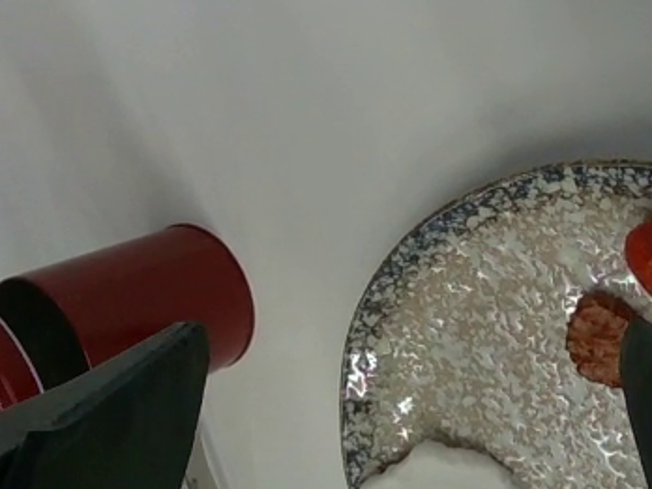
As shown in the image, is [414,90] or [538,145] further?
[414,90]

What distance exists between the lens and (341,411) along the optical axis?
35.0 cm

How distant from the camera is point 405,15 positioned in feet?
0.98

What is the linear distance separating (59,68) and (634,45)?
1.106ft

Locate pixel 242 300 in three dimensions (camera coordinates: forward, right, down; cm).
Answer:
(39.1, -4.2, 2.9)

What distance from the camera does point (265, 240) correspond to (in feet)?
1.25

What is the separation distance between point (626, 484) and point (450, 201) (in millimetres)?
136

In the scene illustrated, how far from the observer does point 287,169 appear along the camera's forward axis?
361 mm

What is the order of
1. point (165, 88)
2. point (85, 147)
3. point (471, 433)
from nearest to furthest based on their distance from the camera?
point (471, 433) → point (165, 88) → point (85, 147)

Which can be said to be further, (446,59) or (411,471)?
(411,471)

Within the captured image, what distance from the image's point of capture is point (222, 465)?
455 mm

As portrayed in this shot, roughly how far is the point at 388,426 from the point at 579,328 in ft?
0.38

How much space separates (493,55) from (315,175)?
107 mm

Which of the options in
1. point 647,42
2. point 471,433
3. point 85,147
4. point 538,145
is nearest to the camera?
point 647,42

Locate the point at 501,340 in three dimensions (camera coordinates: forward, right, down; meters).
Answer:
(0.300, 0.073, 0.040)

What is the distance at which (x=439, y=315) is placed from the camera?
12.43 inches

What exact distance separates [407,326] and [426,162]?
0.07m

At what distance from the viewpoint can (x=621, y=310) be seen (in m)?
0.26

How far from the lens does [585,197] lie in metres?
0.26

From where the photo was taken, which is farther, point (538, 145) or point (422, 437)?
point (422, 437)

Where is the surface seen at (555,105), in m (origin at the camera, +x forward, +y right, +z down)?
(0.269, 0.087, -0.052)

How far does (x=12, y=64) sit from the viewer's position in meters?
0.48

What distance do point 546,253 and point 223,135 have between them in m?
0.18
